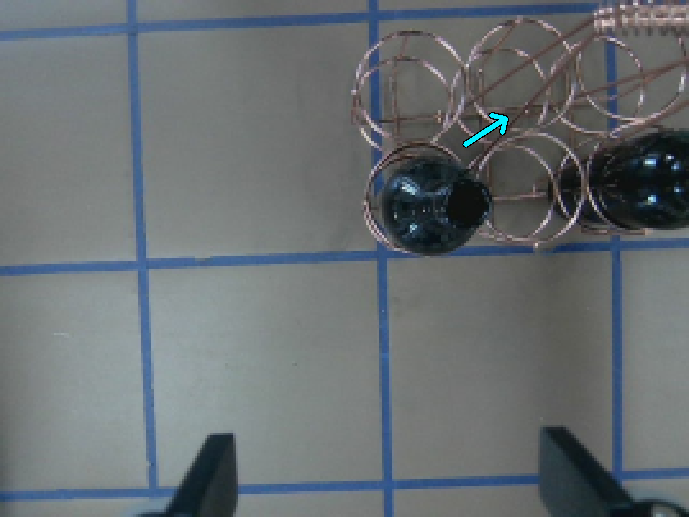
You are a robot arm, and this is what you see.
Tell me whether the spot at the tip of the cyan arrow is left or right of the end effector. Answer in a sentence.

In this image, the spot at the tip of the cyan arrow sits on the gripper's right.

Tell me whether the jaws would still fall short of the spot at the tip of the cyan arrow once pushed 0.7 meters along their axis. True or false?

false

